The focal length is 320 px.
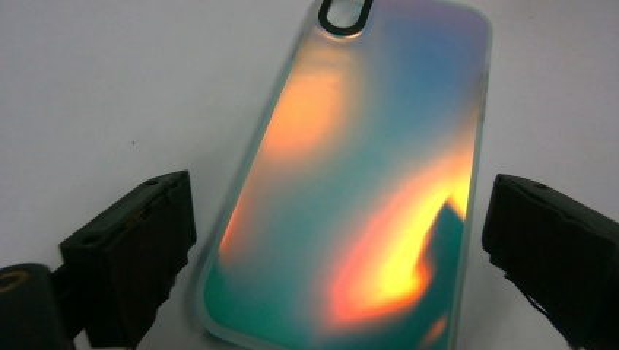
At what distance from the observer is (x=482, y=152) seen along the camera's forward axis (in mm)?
121

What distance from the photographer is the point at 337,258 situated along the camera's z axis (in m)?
0.104

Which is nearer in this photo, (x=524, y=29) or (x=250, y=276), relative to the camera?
(x=250, y=276)

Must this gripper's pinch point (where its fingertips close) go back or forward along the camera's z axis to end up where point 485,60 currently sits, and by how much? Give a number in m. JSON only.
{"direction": "forward", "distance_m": 0.023}

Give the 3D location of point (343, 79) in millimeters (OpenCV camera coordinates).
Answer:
(14, -39, 129)

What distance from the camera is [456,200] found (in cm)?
11.3

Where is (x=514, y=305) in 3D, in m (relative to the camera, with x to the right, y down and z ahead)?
(0.066, 0.042, 0.102)

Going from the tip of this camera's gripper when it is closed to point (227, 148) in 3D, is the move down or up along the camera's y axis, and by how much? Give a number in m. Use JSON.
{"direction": "up", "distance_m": 0.018}

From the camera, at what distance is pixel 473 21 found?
0.145 m

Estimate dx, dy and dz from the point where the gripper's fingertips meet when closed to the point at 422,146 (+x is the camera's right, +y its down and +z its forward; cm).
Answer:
(3.3, -1.8, 0.6)

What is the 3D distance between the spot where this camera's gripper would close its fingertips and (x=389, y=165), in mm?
23

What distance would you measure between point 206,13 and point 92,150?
0.246 ft

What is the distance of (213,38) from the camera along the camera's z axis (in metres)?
0.134

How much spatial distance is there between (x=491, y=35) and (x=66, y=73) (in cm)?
18.1

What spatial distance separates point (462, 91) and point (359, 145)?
51mm

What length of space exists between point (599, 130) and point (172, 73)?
0.570 ft

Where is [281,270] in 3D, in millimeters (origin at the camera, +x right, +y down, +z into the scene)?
(-9, 31, 102)

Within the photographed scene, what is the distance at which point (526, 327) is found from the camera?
0.326 feet

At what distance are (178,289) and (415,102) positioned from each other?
0.109 meters

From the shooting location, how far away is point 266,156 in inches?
4.54

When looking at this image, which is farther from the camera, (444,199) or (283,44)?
(283,44)

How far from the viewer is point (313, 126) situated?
12.1cm

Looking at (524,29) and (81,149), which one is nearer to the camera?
(81,149)

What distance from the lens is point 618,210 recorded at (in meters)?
0.115

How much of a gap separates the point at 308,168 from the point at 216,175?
3.3 centimetres
